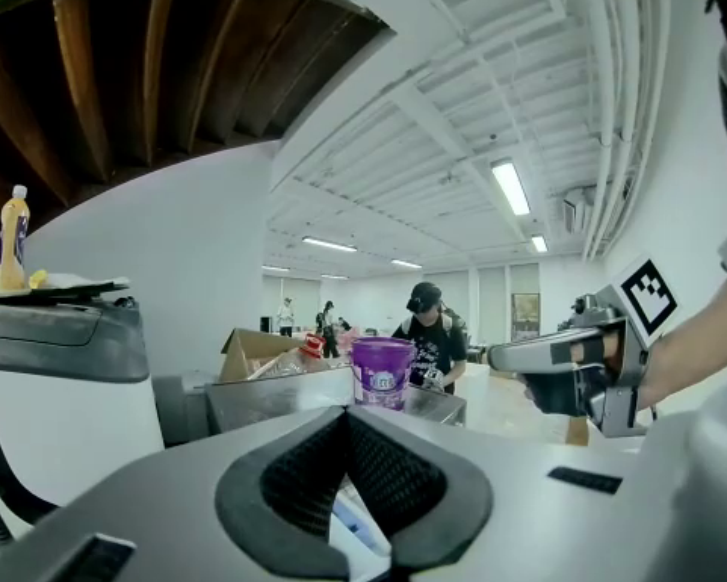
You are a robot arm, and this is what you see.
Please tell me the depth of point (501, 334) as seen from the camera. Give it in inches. Estimated at 188.0 in.
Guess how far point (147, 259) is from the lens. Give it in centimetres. 103.9 cm.
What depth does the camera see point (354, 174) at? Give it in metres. 2.502 m from the camera.
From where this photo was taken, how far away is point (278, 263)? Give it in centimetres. Depth: 441.9 cm.
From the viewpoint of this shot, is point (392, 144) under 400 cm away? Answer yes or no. Yes.
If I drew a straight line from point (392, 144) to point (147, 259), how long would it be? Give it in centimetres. About 221.1 cm, straight-line.
